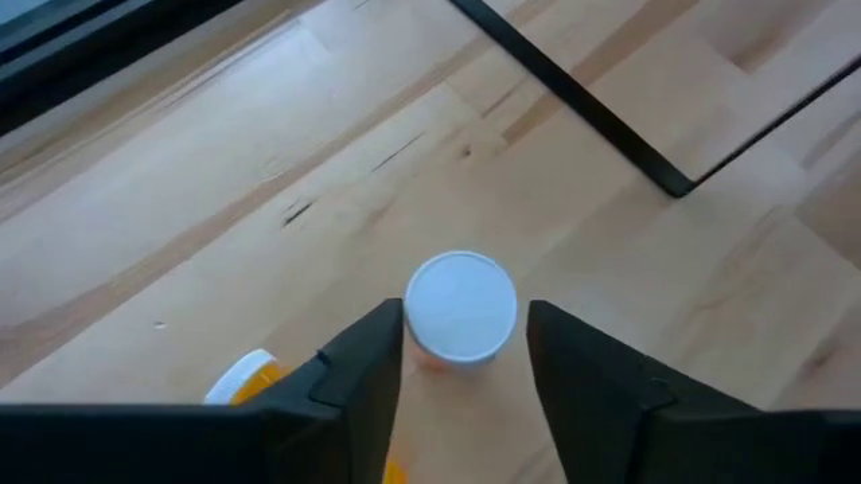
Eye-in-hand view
[request] For a vector drawn from the white cap at (419, 316) to the orange bottle at (242, 377) in image coordinates, does its horizontal component point right or left?
[reply] Left
[request] Setting something down next to the orange bottle at (242, 377) but not between the orange bottle at (242, 377) and the white cap at (419, 316), which side of the orange bottle at (242, 377) should it go, right or left?
[reply] Left
